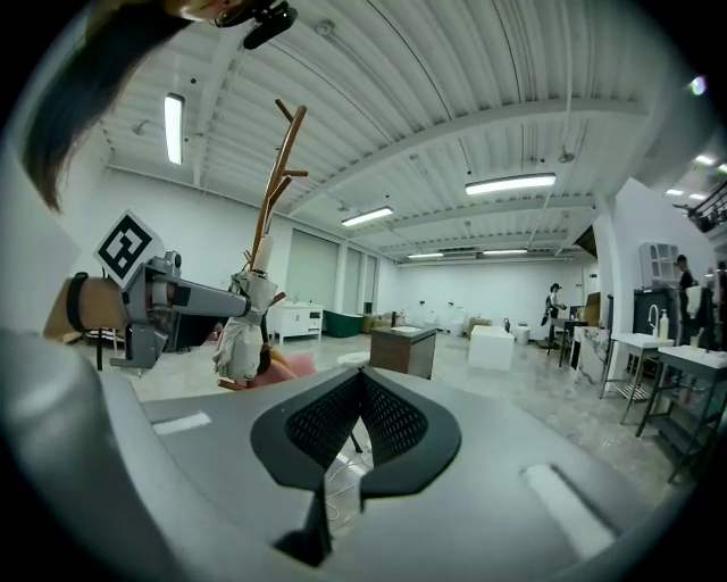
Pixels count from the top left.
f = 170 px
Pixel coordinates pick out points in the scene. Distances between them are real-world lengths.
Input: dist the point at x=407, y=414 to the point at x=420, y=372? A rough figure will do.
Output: 2.0 m
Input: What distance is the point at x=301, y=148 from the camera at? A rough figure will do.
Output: 1.8 m
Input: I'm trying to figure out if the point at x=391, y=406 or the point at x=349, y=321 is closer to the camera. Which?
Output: the point at x=391, y=406
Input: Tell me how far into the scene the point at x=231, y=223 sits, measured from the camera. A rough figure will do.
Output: 2.6 m
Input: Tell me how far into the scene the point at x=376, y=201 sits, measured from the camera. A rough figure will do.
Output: 3.0 m
